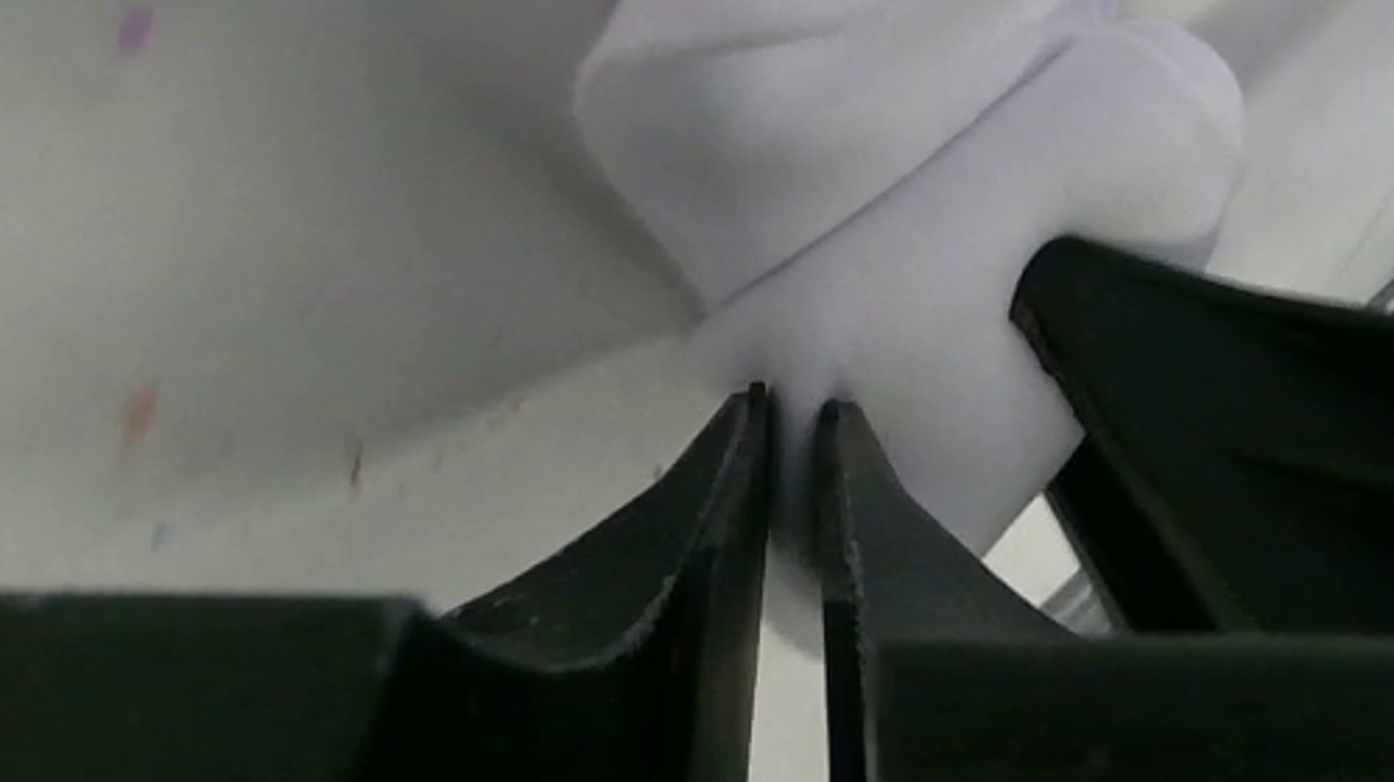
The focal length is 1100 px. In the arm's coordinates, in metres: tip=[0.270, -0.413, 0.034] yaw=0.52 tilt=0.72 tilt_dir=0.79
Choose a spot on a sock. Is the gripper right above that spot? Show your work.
Sock: at (872, 34)
Where the gripper would land: (796, 421)
Offset right in the image ≈ 0.022 m
Offset up in the image ≈ 0.046 m
Image right, in the arm's axes = (cos(yaw), sin(yaw)) = (cos(0.52), sin(0.52)) = (0.868, 0.497)
Image up, in the arm's axes = (-sin(yaw), cos(yaw)) = (-0.497, 0.868)
Move = offset right × image right + offset up × image up = 0.022 × (0.868, 0.497) + 0.046 × (-0.497, 0.868) = (-0.004, 0.051) m
New position = tip + move = (0.270, -0.413) + (-0.004, 0.051) = (0.266, -0.362) m
Length of the move = √((-0.004)² + 0.051²) = 0.051 m
Lined up (within 0.02 m)? 0.051 ≥ 0.02, so no
